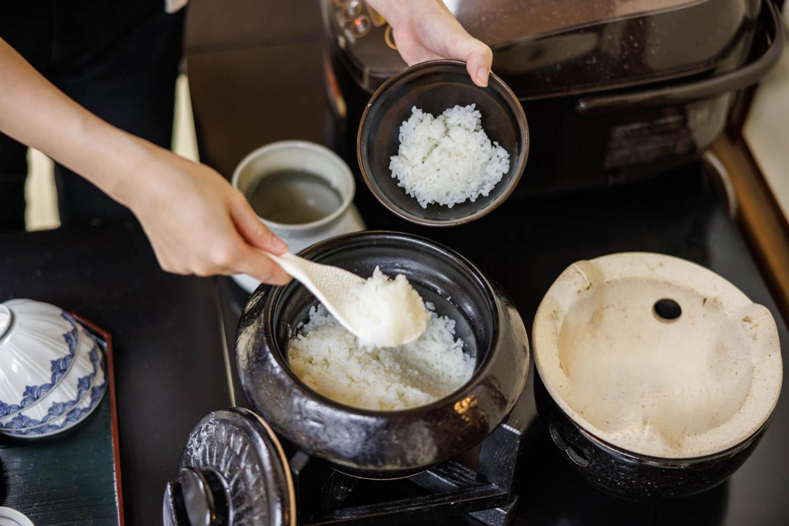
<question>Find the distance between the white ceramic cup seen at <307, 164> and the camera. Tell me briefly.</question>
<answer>The depth is 45.4 inches.</answer>
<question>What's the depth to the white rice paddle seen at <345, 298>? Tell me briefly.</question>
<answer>About 35.2 inches.</answer>
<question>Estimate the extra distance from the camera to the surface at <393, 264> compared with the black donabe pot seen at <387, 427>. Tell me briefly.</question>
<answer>5.3 inches behind.</answer>
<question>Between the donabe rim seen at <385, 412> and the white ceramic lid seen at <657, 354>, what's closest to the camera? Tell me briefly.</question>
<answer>That's the donabe rim.</answer>
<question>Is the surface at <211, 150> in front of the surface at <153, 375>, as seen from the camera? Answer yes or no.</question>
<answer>no</answer>
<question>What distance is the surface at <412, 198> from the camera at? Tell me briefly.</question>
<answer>Roughly 38.1 inches from the viewpoint.</answer>
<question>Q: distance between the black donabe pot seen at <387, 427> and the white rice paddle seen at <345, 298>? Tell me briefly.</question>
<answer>Roughly 4.9 inches.</answer>
